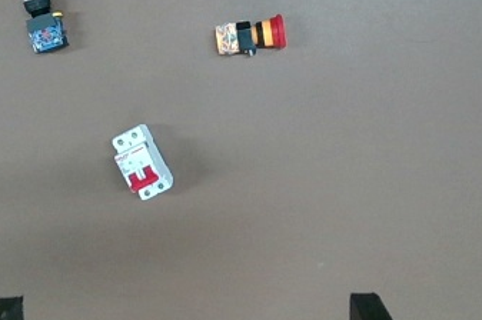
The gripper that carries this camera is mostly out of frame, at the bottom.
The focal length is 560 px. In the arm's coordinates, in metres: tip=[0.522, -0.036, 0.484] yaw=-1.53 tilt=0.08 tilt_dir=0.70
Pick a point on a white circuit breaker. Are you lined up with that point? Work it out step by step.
White circuit breaker: pixel (142, 165)
Going straight down, the gripper lands at: (230, 131)
Gap right in the picture ≈ -0.092 m
Gap up in the picture ≈ -0.028 m
Picture right, in the arm's axes = (cos(yaw), sin(yaw)) = (cos(-1.53), sin(-1.53)) = (0.041, -0.999)
Picture up, in the arm's axes = (-sin(yaw), cos(yaw)) = (0.999, 0.041)
Move = gap right × picture right + gap up × picture up = -0.092 × (0.041, -0.999) + (-0.028) × (0.999, 0.041) = (-0.032, 0.091) m
Goal = tip + move = (0.522, -0.036) + (-0.032, 0.091) = (0.490, 0.055) m
Distance to move = √((-0.032)² + 0.091²) = 0.096 m
Lined up (within 0.02 m)? 0.096 ≥ 0.02, so no
